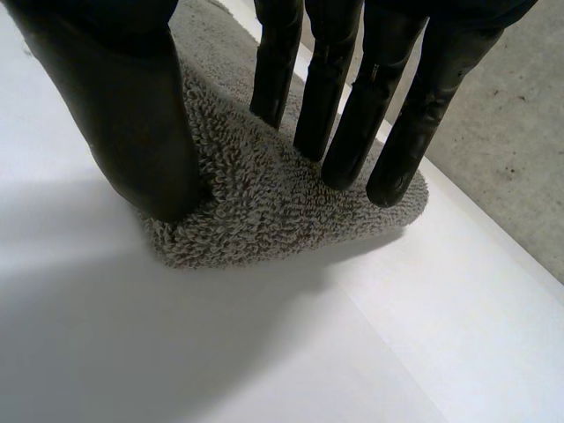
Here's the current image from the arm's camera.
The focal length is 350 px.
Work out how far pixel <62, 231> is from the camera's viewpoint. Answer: Approximately 24.0 centimetres.
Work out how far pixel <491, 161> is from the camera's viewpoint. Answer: Approximately 58.4 centimetres.
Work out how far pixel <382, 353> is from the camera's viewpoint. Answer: Approximately 29.2 centimetres.
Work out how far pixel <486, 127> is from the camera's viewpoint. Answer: Approximately 58.5 centimetres.
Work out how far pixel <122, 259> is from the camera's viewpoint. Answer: Approximately 24.8 centimetres.
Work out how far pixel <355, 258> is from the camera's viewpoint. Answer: Approximately 35.5 centimetres.
